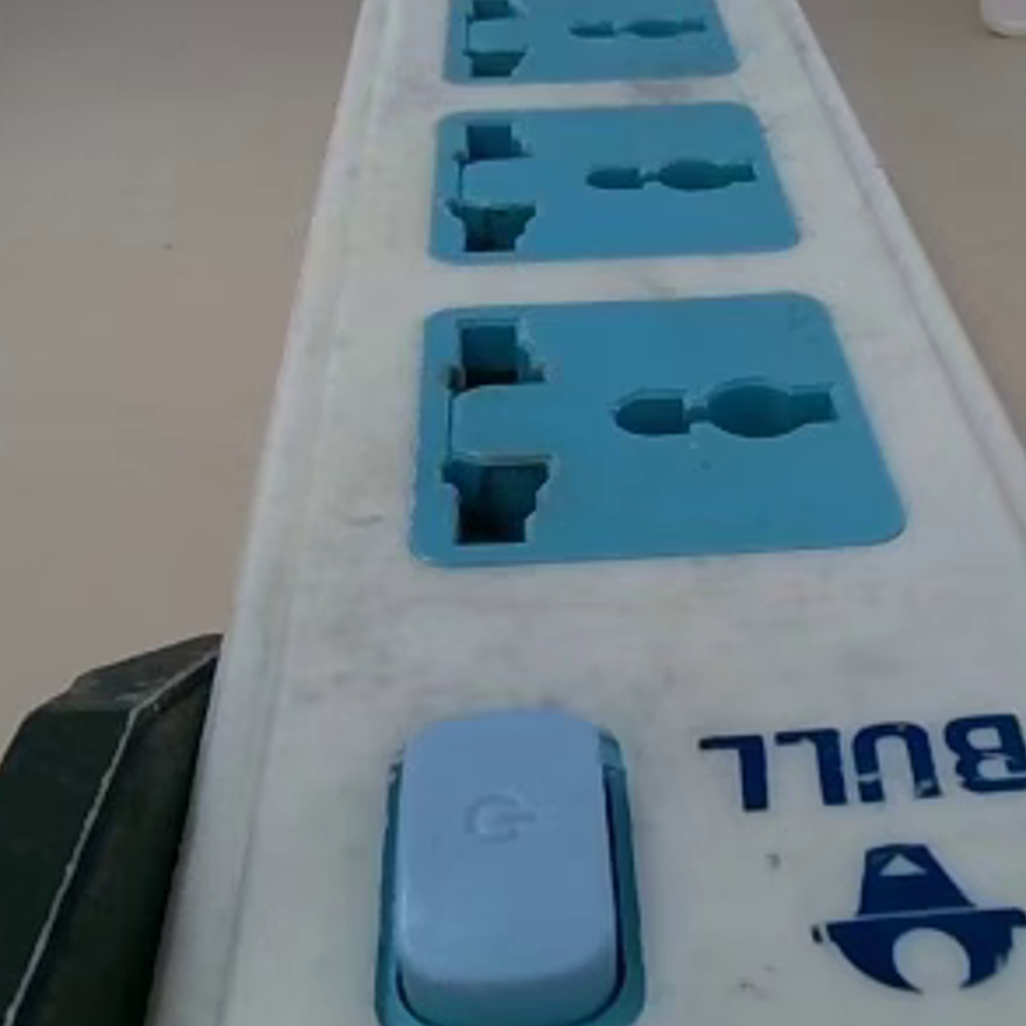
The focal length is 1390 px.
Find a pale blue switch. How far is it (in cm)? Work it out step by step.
Position in the image: (505, 887)
Edges: (392, 878), (609, 867)
Span in pixels = √((609 - 392)² + (878 - 867)²) = 217 px
True span ≈ 1.1 cm
Distance = focal length · true span / span in pixels = 1390 · 1.1 / 217 = 7.0 cm
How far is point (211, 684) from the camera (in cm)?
8.6
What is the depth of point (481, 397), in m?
0.104
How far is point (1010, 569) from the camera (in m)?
0.089
